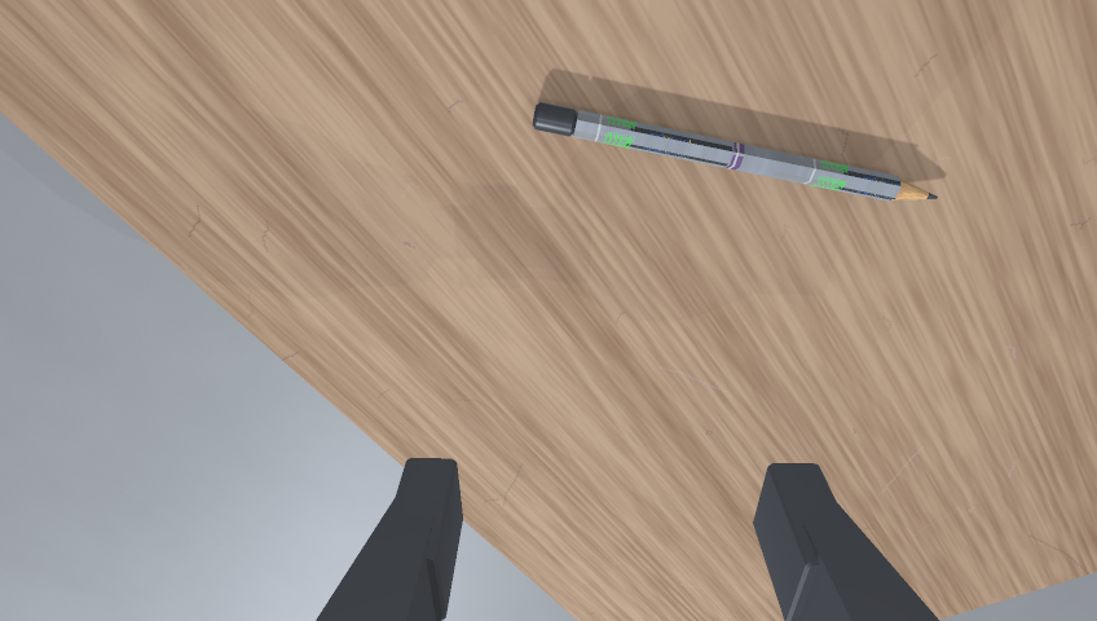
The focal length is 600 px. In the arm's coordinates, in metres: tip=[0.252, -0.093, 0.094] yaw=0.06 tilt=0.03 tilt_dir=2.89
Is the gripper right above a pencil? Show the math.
Pencil: pixel (723, 153)
Spot straight below the gripper: (598, 285)
Error right in the picture ≈ 0.031 m
Error up in the picture ≈ 0.044 m
Picture right, in the arm's axes = (cos(yaw), sin(yaw)) = (cos(0.06), sin(0.06)) = (0.998, 0.060)
Picture up, in the arm's axes = (-sin(yaw), cos(yaw)) = (-0.060, 0.998)
Move = error right * picture right + error up * picture up = 0.031 * (0.998, 0.060) + 0.044 * (-0.060, 0.998) = (0.028, 0.046) m
New position = tip + move = (0.252, -0.093) + (0.028, 0.046) = (0.280, -0.047) m
Distance to move = sqrt(0.028^2 + 0.046^2) = 0.054 m
Lined up (within 0.02 m)? 0.054 >= 0.02, so no
